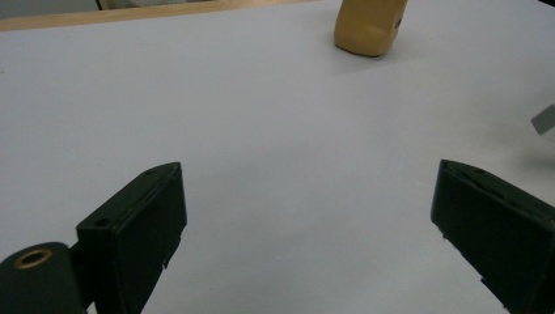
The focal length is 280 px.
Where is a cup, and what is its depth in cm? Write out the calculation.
Position in the image: (368, 30)
Opposite edges: (335, 28), (398, 28)
Apparent span = 398 - 335 = 63 px
Physical span ≈ 6.5 cm
Depth = focal length · physical span / apparent span = 280 · 6.5 / 63 = 28.9 cm
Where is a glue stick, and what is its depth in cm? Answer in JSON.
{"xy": [542, 119], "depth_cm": 19.4}
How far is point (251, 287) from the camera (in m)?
0.143
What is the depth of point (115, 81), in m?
0.255
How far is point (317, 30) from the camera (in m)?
0.351
